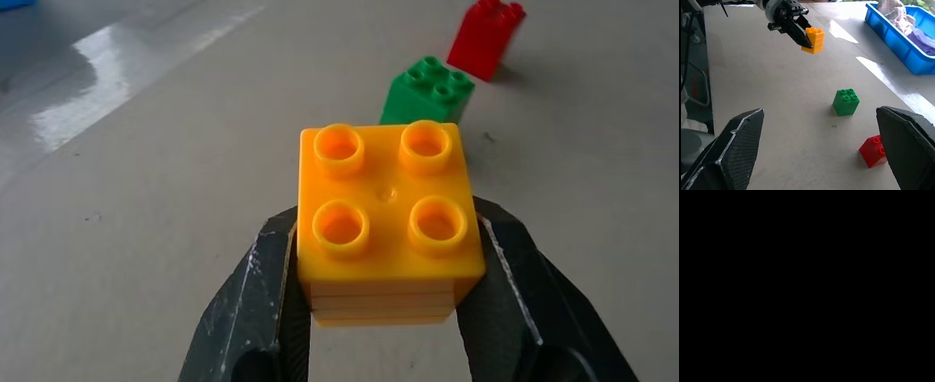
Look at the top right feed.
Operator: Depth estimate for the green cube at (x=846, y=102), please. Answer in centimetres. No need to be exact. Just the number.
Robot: 27
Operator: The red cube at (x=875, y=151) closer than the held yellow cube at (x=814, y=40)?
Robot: Yes
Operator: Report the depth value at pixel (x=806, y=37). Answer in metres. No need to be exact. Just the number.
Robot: 0.28
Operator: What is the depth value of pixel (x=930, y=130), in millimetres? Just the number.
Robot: 65
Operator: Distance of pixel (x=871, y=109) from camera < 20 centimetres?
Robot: No
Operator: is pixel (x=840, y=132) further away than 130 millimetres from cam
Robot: Yes
